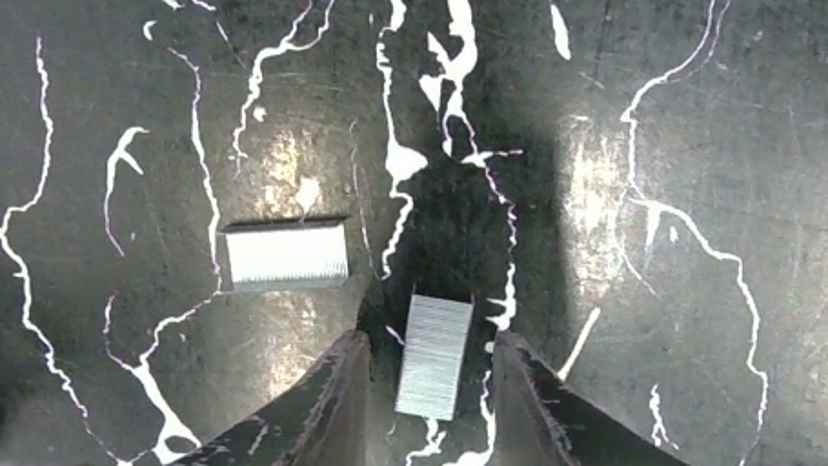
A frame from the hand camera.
> Compute the depth of the tiny staple fragment at pixel (302, 253) in camera coordinates.
~15.0cm
> Tell me how long the tiny staple fragment at pixel (302, 253) is, end to end.
~2.6cm
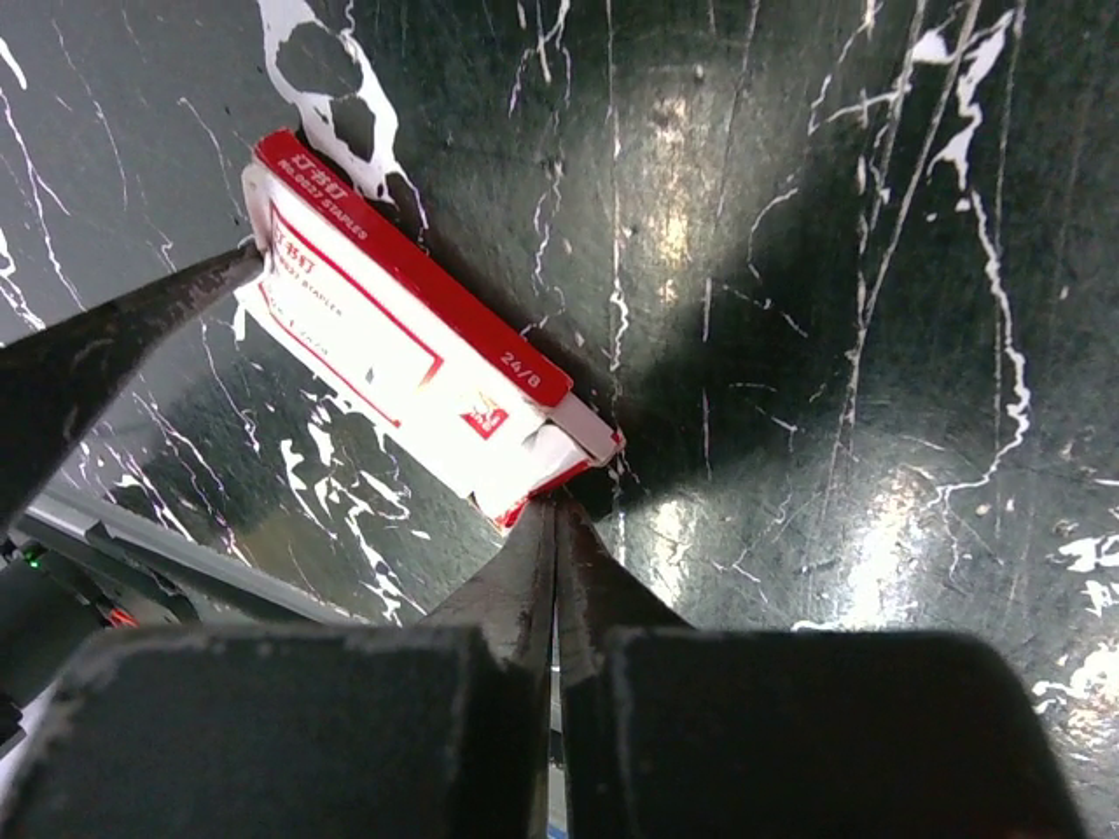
> Compute the depth of the small red-and-white cardboard box in camera coordinates.
~12.6cm
> Tell me how long the small red-and-white cardboard box is, end to end.
~7.8cm
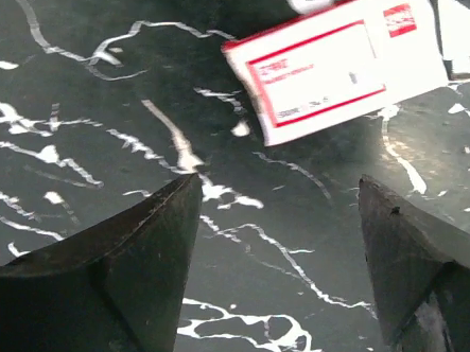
> Compute the depth of the red-and-white box in camera coordinates.
~14.0cm
> Tell me how long the red-and-white box is, end to end.
~6.6cm
